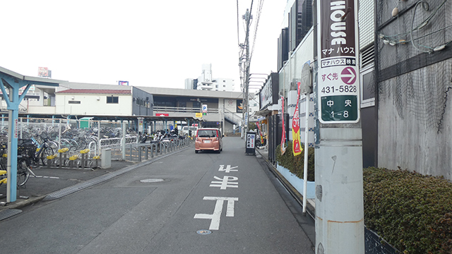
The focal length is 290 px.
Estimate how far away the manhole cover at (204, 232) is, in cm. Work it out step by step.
Opposite edges: (196, 232), (211, 232)
Physical size ≈ 26.0 cm
Apparent size = 211 − 196 = 15 px
Depth = focal length × physical size / apparent size = 290 × 26.0 / 15 = 502.7 cm
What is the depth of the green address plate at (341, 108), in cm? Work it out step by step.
Opposite edges: (320, 109), (358, 109)
Physical size ≈ 33.4 cm
Apparent size = 358 − 320 = 38 px
Depth = focal length × physical size / apparent size = 290 × 33.4 / 38 = 254.9 cm
